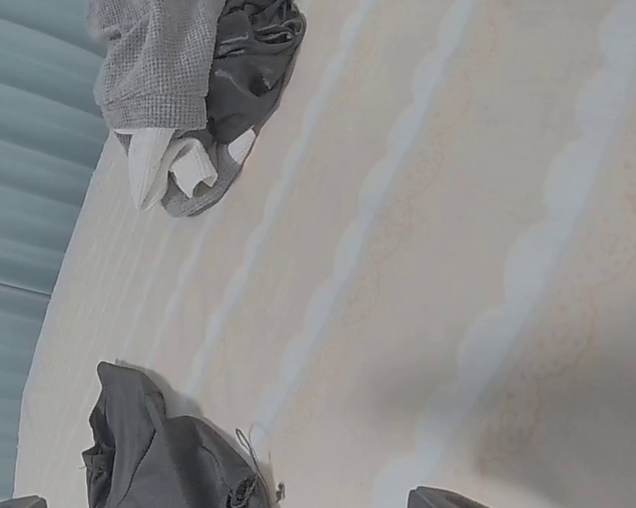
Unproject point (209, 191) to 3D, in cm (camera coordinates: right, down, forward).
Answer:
(-8.1, -4.9, 29.6)

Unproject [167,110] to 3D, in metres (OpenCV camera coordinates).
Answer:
(-0.095, -0.097, 0.243)

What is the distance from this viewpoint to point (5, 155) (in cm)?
114.3

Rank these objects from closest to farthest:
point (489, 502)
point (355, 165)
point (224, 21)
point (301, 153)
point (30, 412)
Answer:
point (489, 502), point (355, 165), point (301, 153), point (224, 21), point (30, 412)

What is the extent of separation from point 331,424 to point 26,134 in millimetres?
1532

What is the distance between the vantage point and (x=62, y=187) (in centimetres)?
130.1

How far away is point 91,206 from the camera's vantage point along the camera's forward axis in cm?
88.4

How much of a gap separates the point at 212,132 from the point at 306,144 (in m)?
0.088

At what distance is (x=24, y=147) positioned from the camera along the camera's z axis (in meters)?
1.172

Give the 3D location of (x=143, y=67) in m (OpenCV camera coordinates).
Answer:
(-0.109, -0.127, 0.235)

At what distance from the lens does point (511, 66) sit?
14.7 cm

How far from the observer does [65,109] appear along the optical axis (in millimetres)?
1209

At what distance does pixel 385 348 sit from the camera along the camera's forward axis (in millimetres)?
153

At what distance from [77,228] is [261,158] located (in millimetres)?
958

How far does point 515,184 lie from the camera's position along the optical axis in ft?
0.442

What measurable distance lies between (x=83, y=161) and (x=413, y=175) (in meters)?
1.494

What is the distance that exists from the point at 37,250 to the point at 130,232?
1.210 m

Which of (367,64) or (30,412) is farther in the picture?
(30,412)

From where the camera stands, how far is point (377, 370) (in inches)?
6.00

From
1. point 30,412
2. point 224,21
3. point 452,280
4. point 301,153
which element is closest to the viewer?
point 452,280

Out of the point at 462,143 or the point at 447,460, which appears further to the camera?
the point at 462,143

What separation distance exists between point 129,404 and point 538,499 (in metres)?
0.303

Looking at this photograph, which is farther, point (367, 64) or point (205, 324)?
point (205, 324)
